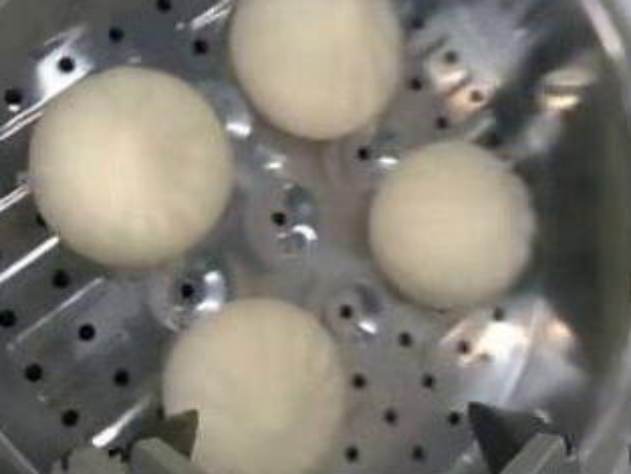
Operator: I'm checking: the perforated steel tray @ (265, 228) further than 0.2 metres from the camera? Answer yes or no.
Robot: Yes
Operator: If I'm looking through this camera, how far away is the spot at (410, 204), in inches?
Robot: 10.8 inches from the camera.
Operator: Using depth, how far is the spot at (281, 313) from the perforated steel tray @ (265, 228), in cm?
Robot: It comes to 4.8 centimetres.
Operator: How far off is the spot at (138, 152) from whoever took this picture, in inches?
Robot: Somewhere near 9.1 inches.
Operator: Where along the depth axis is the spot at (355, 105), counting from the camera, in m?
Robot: About 0.274 metres.
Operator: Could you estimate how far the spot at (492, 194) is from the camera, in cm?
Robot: Close to 27.1 centimetres.
